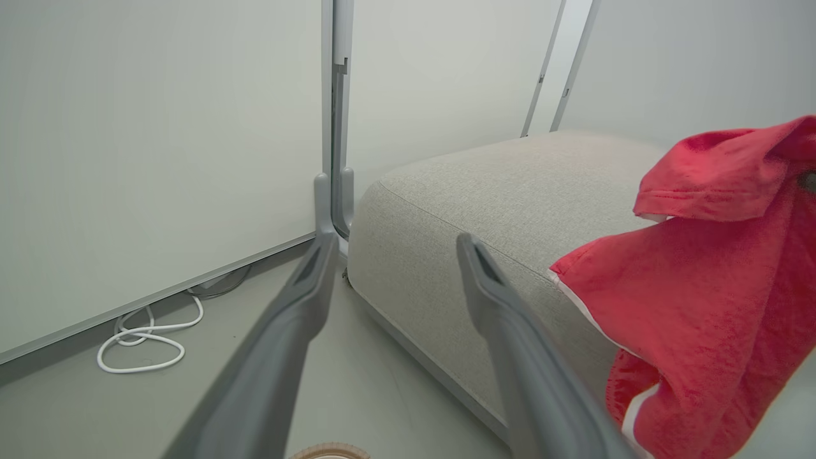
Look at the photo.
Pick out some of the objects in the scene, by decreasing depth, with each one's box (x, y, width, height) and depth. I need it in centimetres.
1. white cable: [96, 295, 107, 79], 57.7 cm
2. gray fabric ottoman: [348, 131, 316, 310], 45.4 cm

